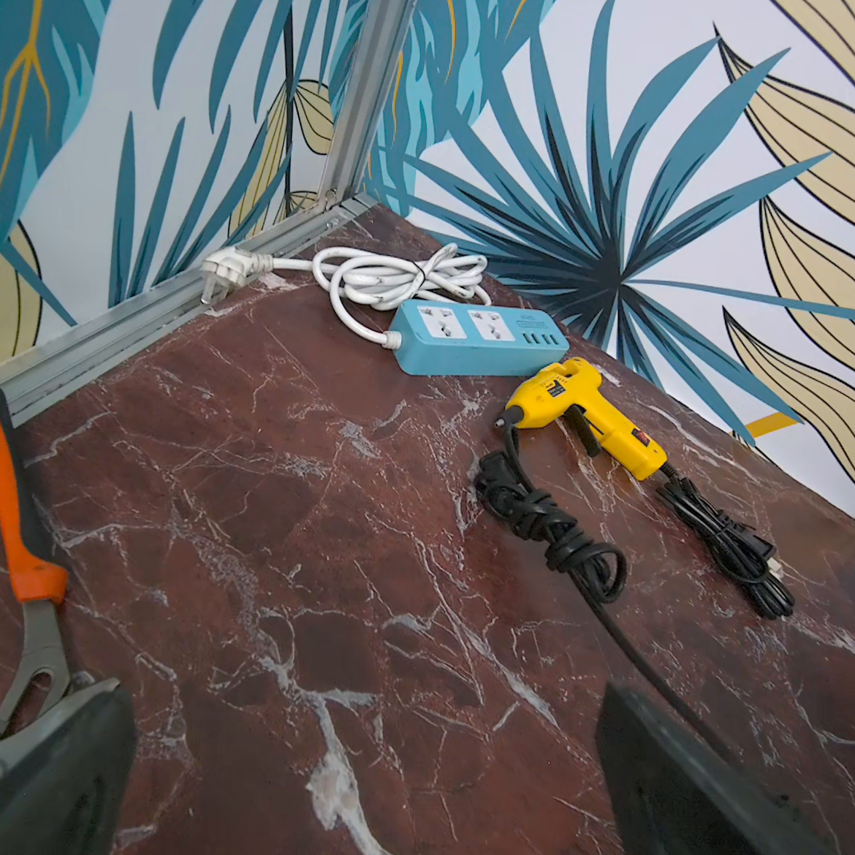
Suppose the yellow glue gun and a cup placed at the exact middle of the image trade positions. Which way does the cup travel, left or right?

right

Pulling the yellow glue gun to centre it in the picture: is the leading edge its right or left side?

left

